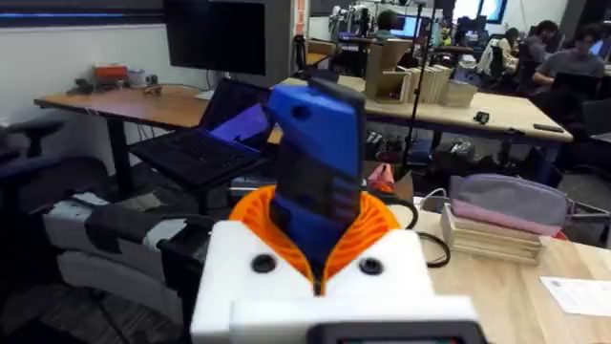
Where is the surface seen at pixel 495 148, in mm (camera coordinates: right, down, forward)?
(1628, -161, 3067)

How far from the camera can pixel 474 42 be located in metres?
5.032

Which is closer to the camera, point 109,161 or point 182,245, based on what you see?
point 182,245

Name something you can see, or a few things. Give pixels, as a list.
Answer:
- screwdriver [320, 177]

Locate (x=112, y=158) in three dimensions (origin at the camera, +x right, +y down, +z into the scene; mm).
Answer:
(-1255, -56, 2219)

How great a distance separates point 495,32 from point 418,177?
12.866 feet

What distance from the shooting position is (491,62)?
14.921ft

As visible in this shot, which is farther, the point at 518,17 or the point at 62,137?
the point at 518,17

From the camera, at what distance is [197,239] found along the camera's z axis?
400 millimetres

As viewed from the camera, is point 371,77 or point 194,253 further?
point 371,77

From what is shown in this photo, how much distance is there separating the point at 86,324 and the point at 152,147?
1.071 meters

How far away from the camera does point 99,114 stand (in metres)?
1.591

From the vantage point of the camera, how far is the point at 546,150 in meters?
1.966

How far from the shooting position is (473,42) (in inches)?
198.13

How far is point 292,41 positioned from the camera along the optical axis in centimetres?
278.2

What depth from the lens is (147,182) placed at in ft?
7.769

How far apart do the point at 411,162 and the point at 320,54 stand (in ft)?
4.874

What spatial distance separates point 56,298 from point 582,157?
3.371 meters
